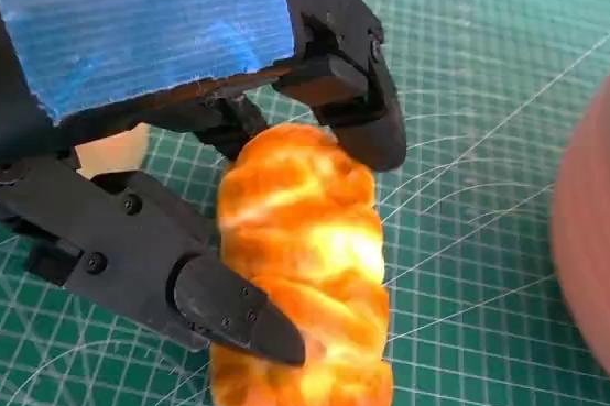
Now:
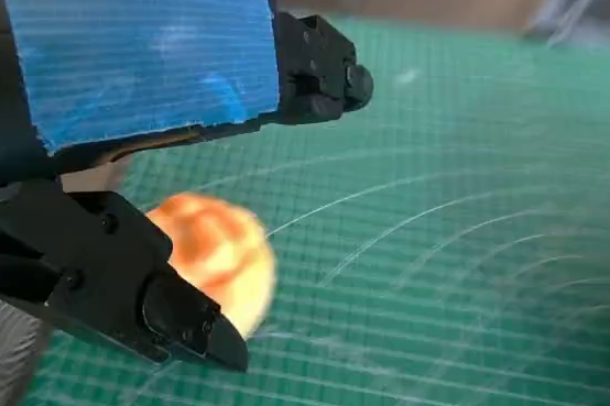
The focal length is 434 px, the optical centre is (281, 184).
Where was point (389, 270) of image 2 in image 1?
hidden
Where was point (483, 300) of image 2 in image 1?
hidden
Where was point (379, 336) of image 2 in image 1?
hidden
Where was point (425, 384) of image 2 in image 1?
hidden
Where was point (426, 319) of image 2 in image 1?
hidden
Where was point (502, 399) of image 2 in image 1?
hidden
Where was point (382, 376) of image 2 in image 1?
hidden
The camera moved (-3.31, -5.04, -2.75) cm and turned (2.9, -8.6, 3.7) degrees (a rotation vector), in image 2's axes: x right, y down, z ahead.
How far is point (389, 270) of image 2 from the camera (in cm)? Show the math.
Same point in image 1: hidden, so can't triangulate
Estimated depth ≈ 23.2 cm
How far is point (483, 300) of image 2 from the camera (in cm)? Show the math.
Same point in image 1: hidden, so can't triangulate
Estimated depth ≈ 22.1 cm
